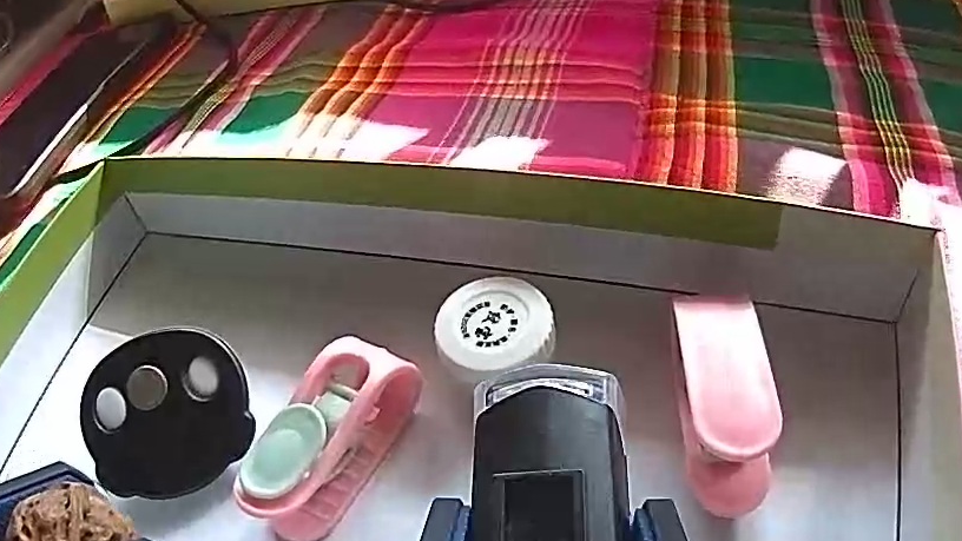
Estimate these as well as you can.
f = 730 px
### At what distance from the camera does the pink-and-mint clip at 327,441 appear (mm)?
145 millimetres

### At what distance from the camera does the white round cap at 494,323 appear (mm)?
161 millimetres

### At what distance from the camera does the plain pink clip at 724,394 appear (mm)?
137 millimetres

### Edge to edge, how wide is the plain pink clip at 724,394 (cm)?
2 centimetres

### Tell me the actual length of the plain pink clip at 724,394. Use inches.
2 inches

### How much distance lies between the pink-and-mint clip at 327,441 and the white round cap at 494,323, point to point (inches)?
2 inches

